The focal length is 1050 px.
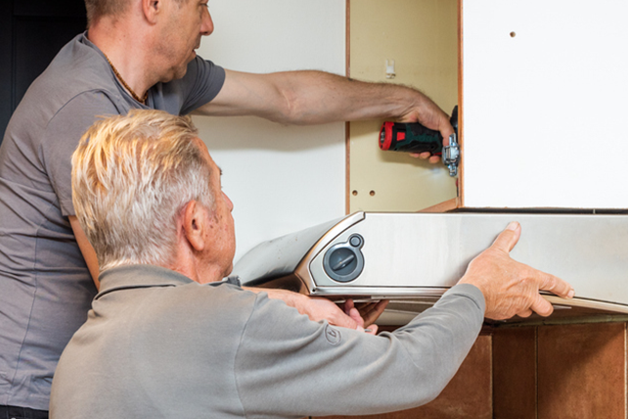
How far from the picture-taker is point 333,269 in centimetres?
140

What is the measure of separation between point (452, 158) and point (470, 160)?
0.09 m

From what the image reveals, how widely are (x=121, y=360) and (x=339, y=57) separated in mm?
1097

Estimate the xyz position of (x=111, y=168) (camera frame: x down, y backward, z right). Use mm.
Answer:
(-43, -1102, -215)

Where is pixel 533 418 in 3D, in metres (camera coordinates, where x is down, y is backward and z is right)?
(0.37, -1.86, 0.39)

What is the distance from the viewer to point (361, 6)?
79.6 inches

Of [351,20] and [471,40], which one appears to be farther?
[351,20]

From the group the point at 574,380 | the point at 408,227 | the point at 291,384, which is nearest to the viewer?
the point at 291,384

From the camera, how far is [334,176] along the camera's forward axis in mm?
2018

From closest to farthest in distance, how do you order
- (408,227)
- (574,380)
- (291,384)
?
(291,384)
(408,227)
(574,380)

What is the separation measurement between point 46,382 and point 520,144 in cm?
76

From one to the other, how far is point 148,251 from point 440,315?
13.8 inches

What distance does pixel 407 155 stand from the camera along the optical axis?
199 centimetres

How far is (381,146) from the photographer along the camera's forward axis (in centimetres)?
196

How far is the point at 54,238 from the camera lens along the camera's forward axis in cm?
152

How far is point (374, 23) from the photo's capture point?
2.01 m

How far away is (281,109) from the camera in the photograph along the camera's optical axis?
6.28 feet

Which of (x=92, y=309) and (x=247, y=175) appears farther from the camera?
(x=247, y=175)

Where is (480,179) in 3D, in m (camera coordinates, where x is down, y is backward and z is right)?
(-0.04, -1.48, 0.23)

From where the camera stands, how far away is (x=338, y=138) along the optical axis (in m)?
2.02

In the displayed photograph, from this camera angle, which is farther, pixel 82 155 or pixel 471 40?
pixel 471 40

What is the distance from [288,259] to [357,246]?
0.15 meters

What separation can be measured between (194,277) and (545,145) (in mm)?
597
